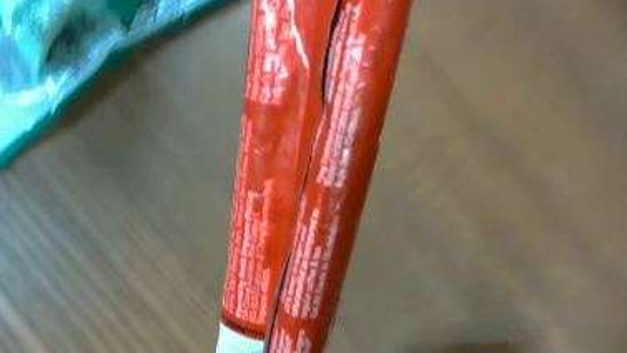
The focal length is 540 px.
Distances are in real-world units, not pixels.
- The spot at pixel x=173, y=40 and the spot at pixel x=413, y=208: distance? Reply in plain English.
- The estimated distance from the spot at pixel x=413, y=208 to the spot at pixel x=173, y=40 is 6.7in.
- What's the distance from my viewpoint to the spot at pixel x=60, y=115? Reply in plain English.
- The depth of the spot at pixel x=60, y=115 is 12.4in.
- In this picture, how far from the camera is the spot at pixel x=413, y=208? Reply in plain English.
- From where the picture was taken, the spot at pixel x=413, y=208 is about 12.2in away.
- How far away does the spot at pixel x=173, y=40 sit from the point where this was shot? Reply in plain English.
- From the viewpoint of this photo, the spot at pixel x=173, y=40 is 12.4in away.
